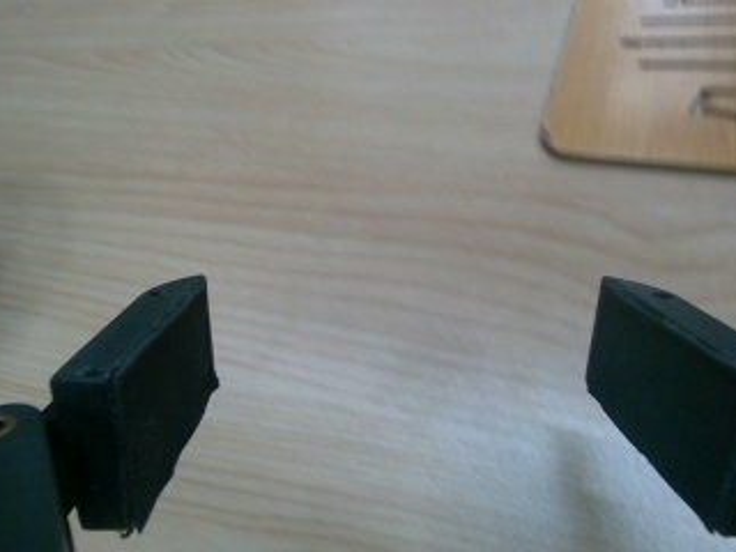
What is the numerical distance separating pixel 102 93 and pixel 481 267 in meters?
0.250

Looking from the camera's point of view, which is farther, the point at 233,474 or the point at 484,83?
the point at 484,83

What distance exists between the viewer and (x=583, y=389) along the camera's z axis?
134 mm

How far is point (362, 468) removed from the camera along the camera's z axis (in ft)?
0.438

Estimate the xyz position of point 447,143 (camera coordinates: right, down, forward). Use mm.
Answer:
(31, -52, 198)

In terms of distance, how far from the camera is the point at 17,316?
19.3cm

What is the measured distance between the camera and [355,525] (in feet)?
0.411

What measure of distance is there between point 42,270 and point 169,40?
0.175m

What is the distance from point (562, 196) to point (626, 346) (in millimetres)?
97

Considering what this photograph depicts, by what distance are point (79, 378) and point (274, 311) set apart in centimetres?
10.9

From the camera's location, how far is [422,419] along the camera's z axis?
0.451ft

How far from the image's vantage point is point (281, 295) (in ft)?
0.565

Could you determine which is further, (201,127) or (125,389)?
(201,127)

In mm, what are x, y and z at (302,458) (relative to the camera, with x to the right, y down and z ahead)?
(-18, 51, 138)

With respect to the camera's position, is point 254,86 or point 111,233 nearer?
point 111,233

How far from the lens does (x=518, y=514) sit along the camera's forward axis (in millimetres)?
120

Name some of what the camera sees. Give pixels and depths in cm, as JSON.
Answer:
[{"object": "coaster", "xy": [718, 88], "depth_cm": 18.2}]

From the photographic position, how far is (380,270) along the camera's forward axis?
0.170 meters
